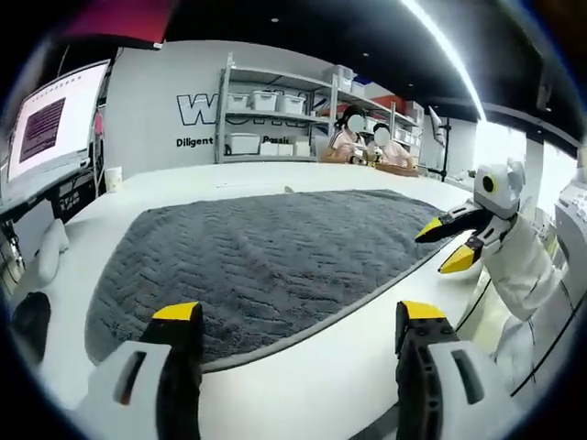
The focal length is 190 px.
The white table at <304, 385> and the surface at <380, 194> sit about 541 mm from each other.
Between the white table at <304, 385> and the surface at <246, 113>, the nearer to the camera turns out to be the white table at <304, 385>.
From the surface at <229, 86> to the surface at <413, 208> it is 2791 mm.
